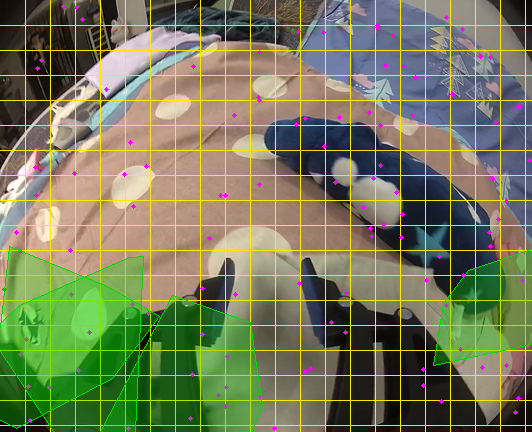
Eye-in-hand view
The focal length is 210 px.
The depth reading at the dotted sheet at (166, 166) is 25.2 cm.
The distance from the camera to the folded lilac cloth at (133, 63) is 34.5 cm.
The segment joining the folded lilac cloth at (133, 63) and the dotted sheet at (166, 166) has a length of 40.3 cm.
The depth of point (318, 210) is 22.3 cm.
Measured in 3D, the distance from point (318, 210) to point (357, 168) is 6.3 cm.
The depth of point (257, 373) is 11.9 cm.
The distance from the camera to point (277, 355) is 12.8 cm.
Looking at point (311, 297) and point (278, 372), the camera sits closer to point (311, 297).
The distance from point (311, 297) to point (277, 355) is 8.2 cm.
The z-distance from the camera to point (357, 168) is 19.0 cm.
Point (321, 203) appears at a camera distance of 23.3 cm.
